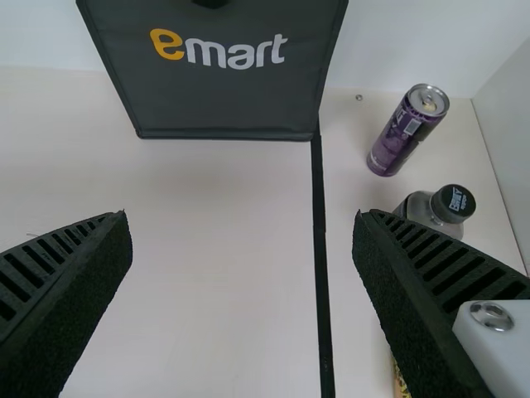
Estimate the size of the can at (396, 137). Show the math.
Physical size ≈ 15.8 cm
Opposite edges: (370, 169), (439, 88)
Size in pixels = √((439 - 370)² + (169 - 88)²) = 106 px
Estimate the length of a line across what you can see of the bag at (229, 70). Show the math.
Physical size ≈ 27.7 cm
Opposite edges: (107, 70), (326, 70)
Size in pixels = 326 - 107 = 219 px
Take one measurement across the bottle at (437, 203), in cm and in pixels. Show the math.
Physical size ≈ 7.0 cm
Opposite edges: (412, 193), (469, 217)
Size in pixels = √((469 - 412)² + (217 - 193)²) = 62 px
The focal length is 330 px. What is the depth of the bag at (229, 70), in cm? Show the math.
Distance = focal length · physical size / size in pixels = 330 · 27.7 / 219 = 41.7 cm
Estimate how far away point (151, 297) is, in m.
0.428
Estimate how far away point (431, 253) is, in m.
0.085
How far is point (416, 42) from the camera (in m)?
0.528
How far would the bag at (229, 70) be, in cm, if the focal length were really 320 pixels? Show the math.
Distance = focal length · physical size / size in pixels = 320 · 27.7 / 219 = 40.5 cm
